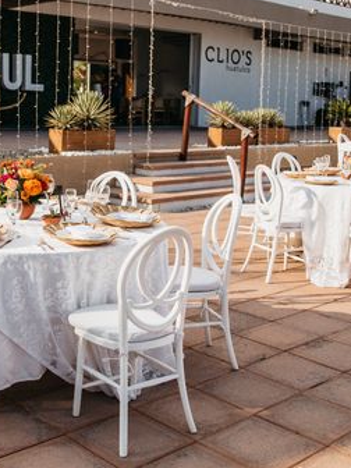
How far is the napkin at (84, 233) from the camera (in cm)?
307.8
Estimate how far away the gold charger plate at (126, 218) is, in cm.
345.3
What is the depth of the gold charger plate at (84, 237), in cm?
305.9
